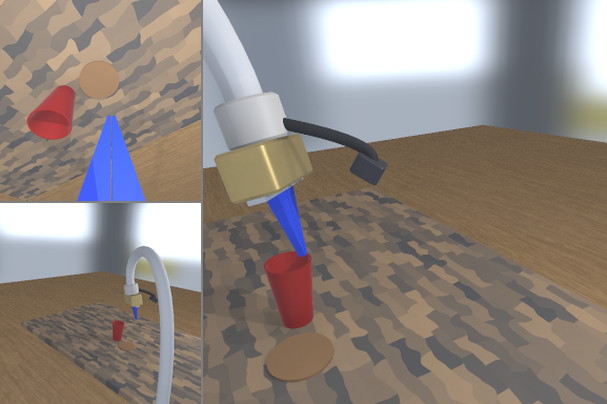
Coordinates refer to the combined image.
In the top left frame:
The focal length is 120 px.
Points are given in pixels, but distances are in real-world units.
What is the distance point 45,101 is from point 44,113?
1.89 inches

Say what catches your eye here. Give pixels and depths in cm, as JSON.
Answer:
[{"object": "coaster", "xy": [99, 79], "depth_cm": 28.2}, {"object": "cup", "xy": [52, 119], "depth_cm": 26.6}]

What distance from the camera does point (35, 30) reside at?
23.4 cm

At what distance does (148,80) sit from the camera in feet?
0.940

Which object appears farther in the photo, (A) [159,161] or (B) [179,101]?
(A) [159,161]

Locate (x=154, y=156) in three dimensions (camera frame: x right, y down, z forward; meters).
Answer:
(0.718, 0.741, 1.548)

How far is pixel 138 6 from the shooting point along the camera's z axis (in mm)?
211

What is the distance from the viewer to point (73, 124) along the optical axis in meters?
0.361

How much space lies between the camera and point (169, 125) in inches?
14.57

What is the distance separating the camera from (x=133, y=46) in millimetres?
246

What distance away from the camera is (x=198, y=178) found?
6.356ft

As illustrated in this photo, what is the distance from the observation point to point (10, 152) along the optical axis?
423 mm

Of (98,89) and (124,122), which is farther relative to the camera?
(124,122)

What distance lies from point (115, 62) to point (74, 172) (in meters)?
0.468

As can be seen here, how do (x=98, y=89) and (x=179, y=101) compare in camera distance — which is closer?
(x=98, y=89)

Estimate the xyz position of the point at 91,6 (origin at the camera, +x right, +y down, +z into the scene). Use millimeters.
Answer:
(-15, -164, 213)

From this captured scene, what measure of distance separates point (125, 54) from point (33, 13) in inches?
7.06

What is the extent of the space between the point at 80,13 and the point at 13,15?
0.113 m
